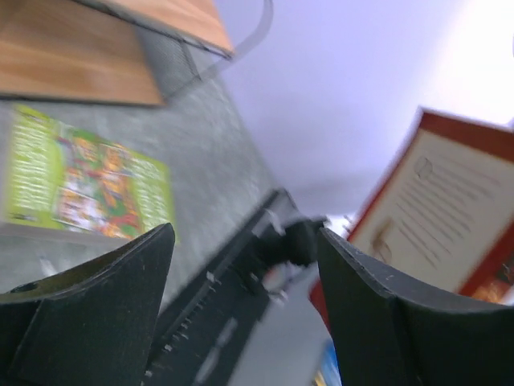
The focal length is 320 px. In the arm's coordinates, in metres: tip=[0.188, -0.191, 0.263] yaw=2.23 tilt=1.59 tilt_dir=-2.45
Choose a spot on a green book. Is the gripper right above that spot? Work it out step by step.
Green book: at (77, 186)
Going straight down, the gripper lands at: (4, 331)
Gap right in the picture: about -0.012 m, after correcting for the viewing angle (in raw pixels, the point is right of the landing spot)
Gap up in the picture: about 0.140 m
Picture right, in the arm's axes = (cos(yaw), sin(yaw)) = (cos(2.23), sin(2.23)) = (-0.612, 0.790)
Picture up, in the arm's axes = (-sin(yaw), cos(yaw)) = (-0.790, -0.612)
Move = gap right * picture right + gap up * picture up = -0.012 * (-0.612, 0.790) + 0.140 * (-0.790, -0.612) = (-0.103, -0.095) m
Goal = tip + move = (0.188, -0.191) + (-0.103, -0.095) = (0.085, -0.286) m
Distance to move = sqrt((-0.103)^2 + (-0.095)^2) = 0.140 m
Lined up (within 0.02 m)? 0.140 >= 0.02, so no
